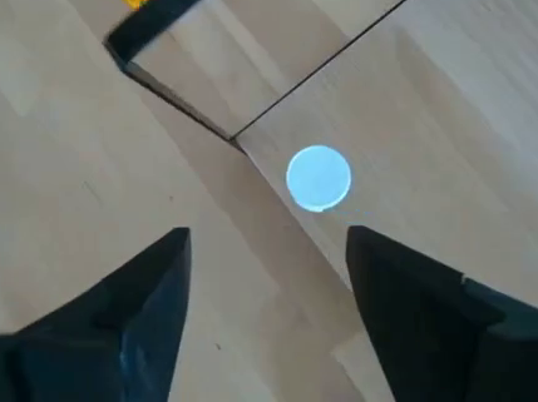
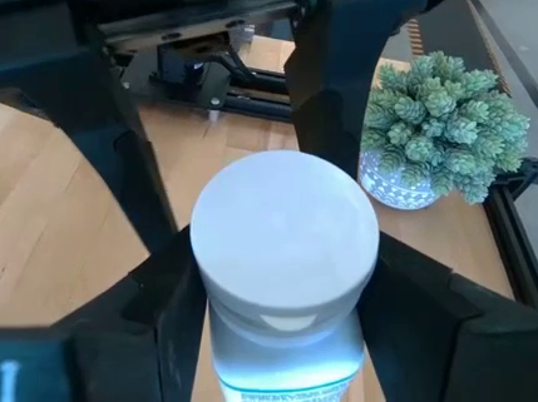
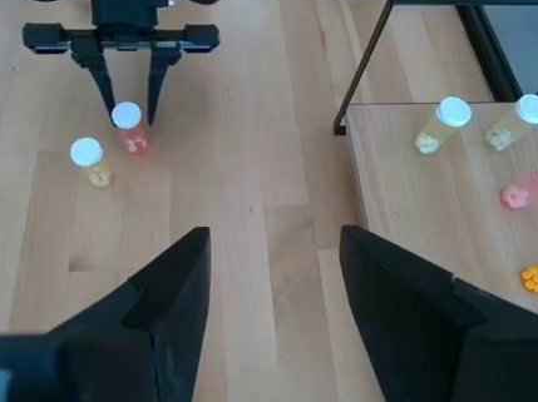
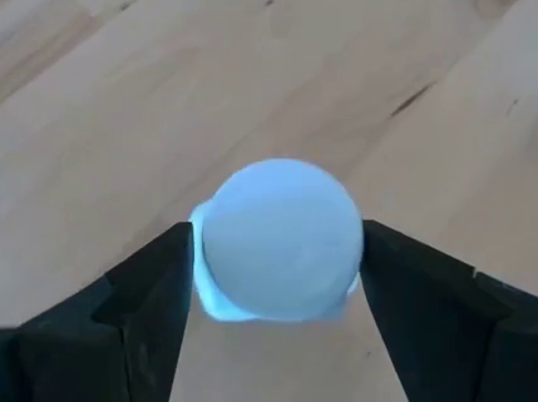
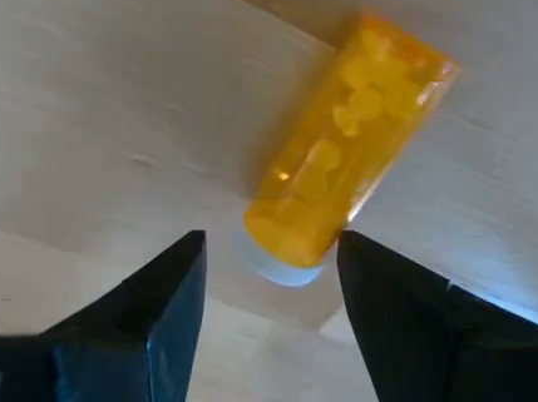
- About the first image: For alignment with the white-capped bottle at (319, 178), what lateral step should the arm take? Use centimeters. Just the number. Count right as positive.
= 2.1
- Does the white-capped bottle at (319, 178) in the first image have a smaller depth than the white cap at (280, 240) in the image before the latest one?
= Nope.
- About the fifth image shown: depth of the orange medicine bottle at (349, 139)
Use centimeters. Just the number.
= 9.4
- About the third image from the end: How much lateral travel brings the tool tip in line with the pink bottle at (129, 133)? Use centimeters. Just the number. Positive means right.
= -11.2
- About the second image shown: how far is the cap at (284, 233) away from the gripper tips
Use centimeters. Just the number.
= 2.8
